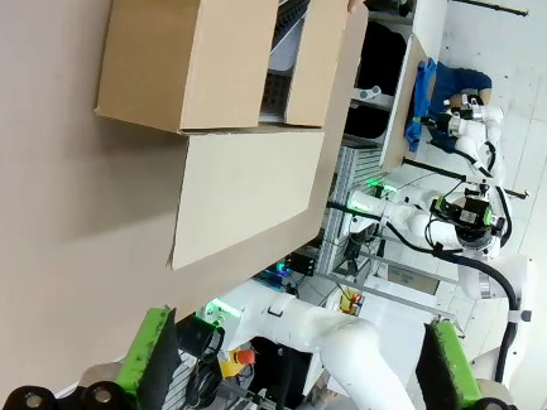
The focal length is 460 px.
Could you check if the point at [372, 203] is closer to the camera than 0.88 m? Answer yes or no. No.
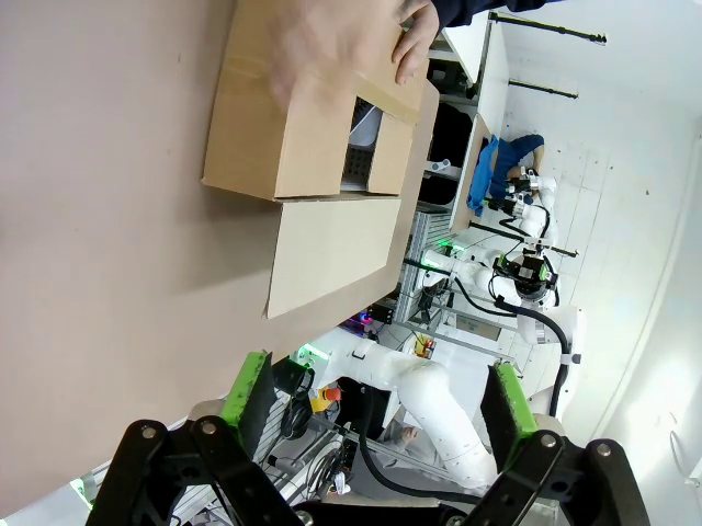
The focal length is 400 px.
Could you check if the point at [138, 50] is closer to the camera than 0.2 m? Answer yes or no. No.
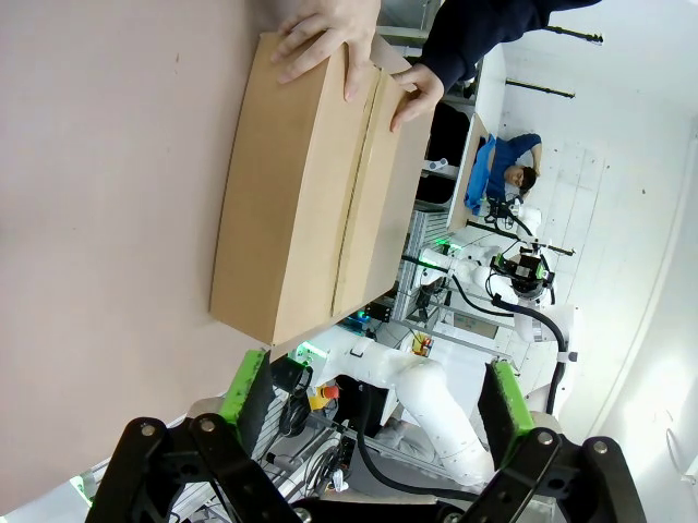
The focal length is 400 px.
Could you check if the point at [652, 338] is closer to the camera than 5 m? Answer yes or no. Yes.
